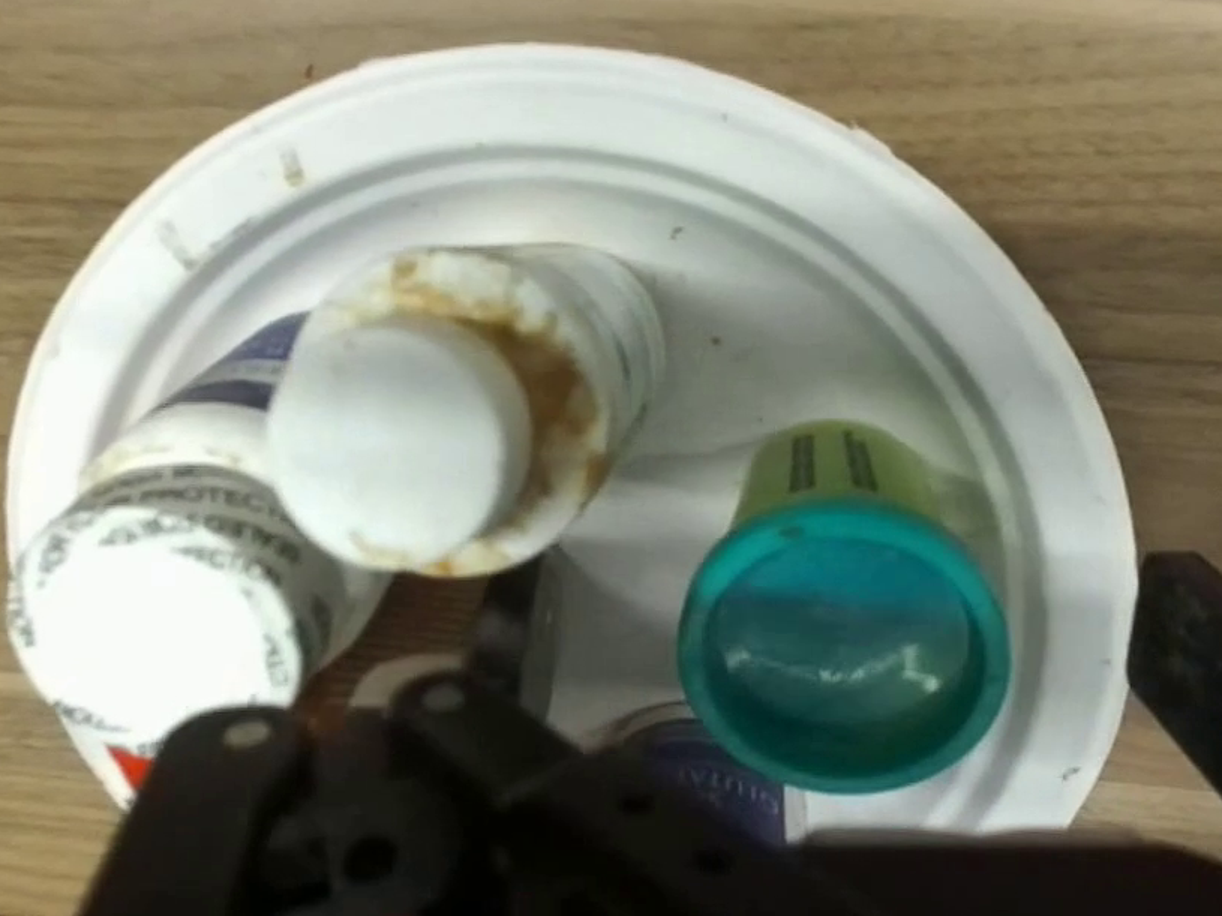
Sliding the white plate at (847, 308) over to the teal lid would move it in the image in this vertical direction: down.
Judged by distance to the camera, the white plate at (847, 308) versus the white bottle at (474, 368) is farther.
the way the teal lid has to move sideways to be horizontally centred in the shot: left.
